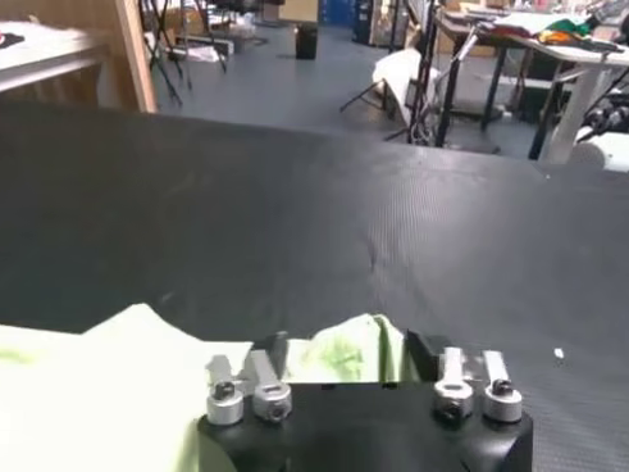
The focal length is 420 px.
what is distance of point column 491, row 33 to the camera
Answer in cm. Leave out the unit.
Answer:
165.7
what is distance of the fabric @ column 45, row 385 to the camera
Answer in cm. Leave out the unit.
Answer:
21.0
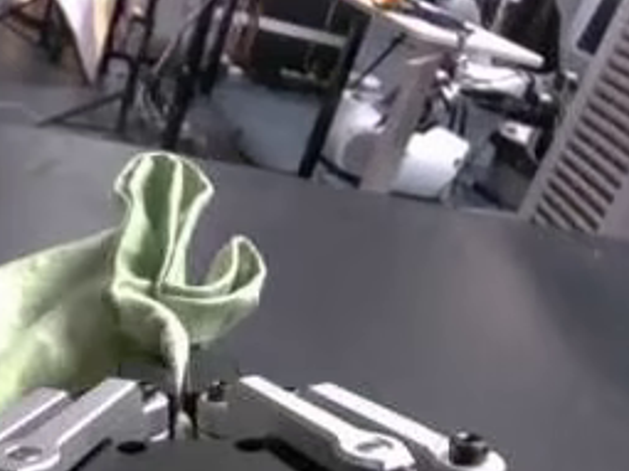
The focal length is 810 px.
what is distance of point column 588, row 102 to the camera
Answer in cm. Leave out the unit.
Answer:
167.4
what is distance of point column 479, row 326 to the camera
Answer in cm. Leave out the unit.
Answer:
59.9
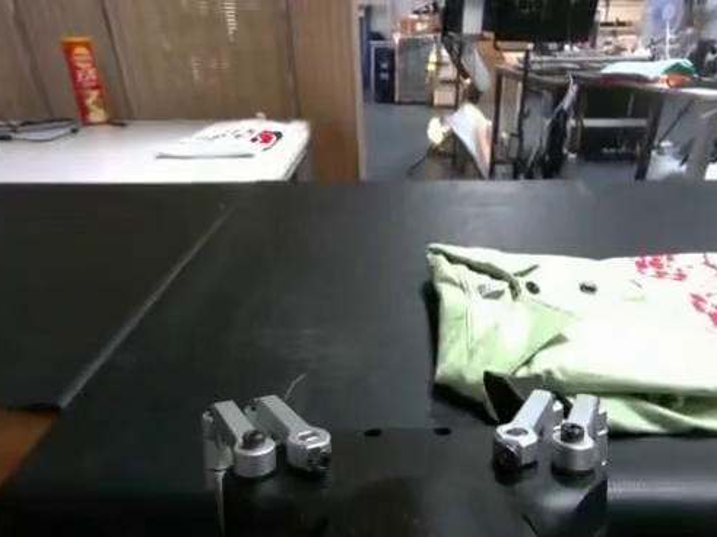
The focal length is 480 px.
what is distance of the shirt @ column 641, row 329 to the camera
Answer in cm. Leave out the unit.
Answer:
34.2
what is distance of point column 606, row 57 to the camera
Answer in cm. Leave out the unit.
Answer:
315.2
